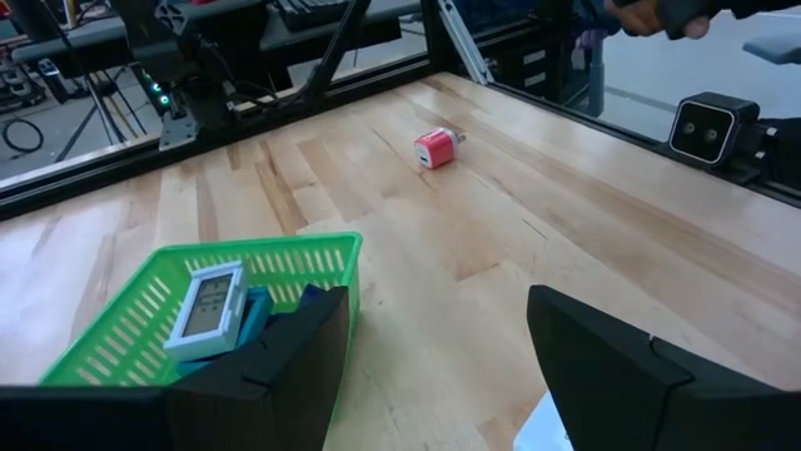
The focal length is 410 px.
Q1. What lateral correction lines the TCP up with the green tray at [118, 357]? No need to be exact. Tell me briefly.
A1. About 0.18 metres left, I think.

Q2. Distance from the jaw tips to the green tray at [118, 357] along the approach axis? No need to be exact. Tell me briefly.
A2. Something like 0.10 metres.

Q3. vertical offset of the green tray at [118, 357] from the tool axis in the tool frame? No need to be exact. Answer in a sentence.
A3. Move the gripper 0.10 metres down.

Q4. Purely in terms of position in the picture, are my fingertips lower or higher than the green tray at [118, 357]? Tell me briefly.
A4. The fingertips are higher in the picture.

